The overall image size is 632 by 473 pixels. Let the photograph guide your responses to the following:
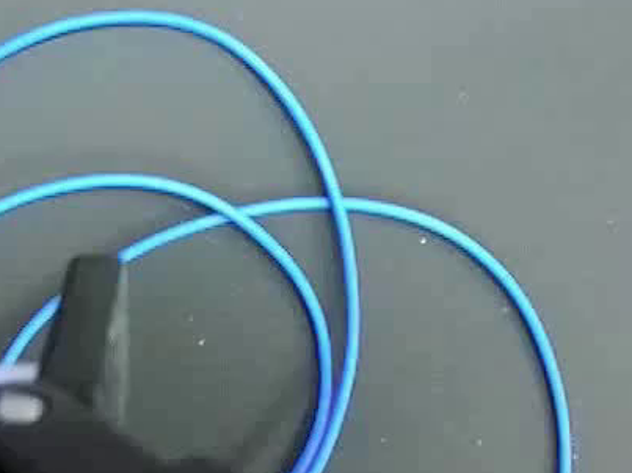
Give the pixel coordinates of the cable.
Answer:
[341, 292]

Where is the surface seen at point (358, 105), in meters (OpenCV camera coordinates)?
(0.020, -0.063, 0.555)

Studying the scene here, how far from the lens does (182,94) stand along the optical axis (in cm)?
53.1

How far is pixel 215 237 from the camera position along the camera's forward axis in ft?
1.805

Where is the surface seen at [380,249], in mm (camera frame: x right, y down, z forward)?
(31, 6, 575)

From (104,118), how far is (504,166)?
7.90 inches

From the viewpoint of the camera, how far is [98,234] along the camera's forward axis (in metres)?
0.535

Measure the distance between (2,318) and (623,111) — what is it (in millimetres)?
324

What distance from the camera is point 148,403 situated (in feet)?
1.841

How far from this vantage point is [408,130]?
22.22 inches

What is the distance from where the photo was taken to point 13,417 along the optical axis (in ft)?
0.367

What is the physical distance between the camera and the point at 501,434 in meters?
0.617

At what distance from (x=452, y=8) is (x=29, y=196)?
8.69 inches

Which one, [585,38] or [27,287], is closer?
[27,287]

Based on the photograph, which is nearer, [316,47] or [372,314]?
[316,47]

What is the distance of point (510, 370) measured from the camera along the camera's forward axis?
609 millimetres

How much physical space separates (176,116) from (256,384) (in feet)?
0.460
